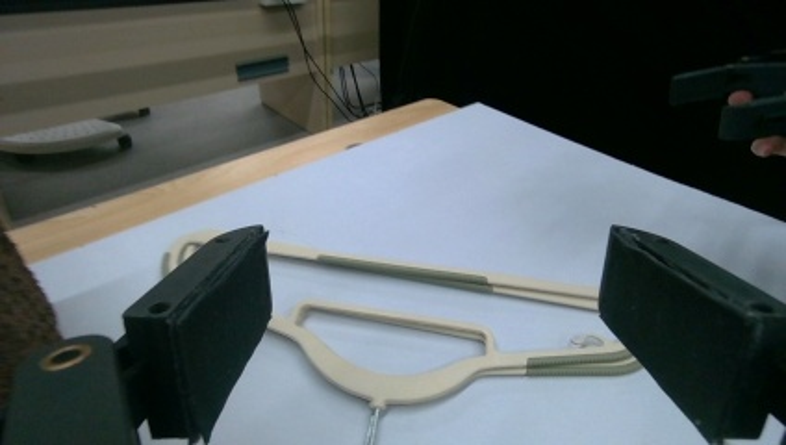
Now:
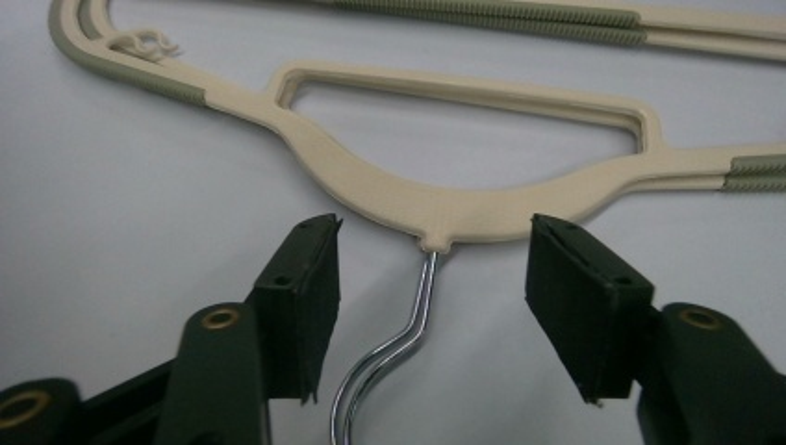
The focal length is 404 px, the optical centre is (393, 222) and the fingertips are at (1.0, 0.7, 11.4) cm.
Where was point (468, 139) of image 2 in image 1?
[397, 345]
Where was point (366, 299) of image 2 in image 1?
[340, 437]
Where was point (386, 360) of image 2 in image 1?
out of view
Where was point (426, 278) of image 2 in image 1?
[373, 424]
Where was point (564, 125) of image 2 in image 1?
[448, 338]
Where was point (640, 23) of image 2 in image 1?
[488, 282]
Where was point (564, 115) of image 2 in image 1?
[448, 333]
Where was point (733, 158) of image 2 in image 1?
[528, 358]
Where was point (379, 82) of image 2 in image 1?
[350, 311]
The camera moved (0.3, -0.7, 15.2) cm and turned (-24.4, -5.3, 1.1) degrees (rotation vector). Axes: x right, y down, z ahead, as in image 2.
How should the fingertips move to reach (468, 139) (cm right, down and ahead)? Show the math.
Match in image 1: (397, 345)
Lens distortion: small
With the camera's turn undone = (397, 345) rotated by (24.4, 5.3, -1.1) degrees = (435, 169)
Shift in x = 435 - 468 = -33 px
Pixels from centre = 435 - 393 = 42 px
Depth = (focal length × move right - pixels from centre × move ahead) / shift = (404 × 0.3 - 42 × 15.2) / (-33) = (121.2 - 638.4) / (-33) = -517.2 / (-33) = 15.7 cm
Right of the camera = (x - centre x) × depth / focal length = (468 - 393) × 15.7 / 404 = 2.9 cm
Down from the camera = (y - centre y) × depth / focal length = (139 - 222) × 15.7 / 404 = -3.2 cm
Offset = (right, down, depth) - fingertips = (2.9, -3.2, 15.7) - (1.0, 0.7, 11.4) = (1.9, -3.9, 4.3) cm
Between the fingers? no
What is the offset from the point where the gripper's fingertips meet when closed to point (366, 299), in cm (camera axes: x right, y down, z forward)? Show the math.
Match in image 1: (340, 437)
Lens distortion: too large to triangulate
Depth ≈ 13.3 cm
Right of the camera = (x - centre x) × depth / focal length = (366 - 393) × 13.3 / 404 = -0.9 cm
Down from the camera = (y - centre y) × depth / focal length = (299 - 222) × 13.3 / 404 = 2.5 cm
Offset = (right, down, depth) - fingertips = (-0.9, 2.5, 13.3) - (1.0, 0.7, 11.4) = (-1.9, 1.8, 1.9) cm
Between the fingers? no
